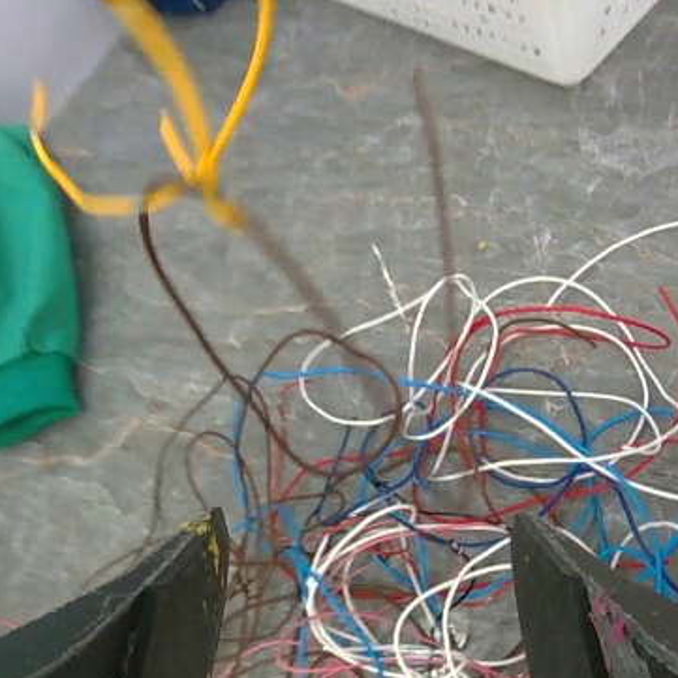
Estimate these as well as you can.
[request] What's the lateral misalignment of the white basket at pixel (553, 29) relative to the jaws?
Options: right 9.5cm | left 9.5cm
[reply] right 9.5cm
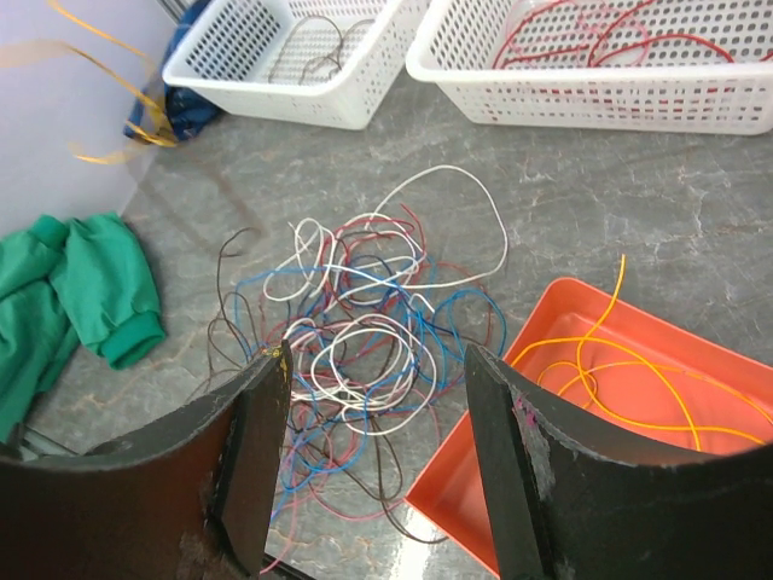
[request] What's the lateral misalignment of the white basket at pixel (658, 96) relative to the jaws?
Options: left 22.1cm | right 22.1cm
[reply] right 22.1cm
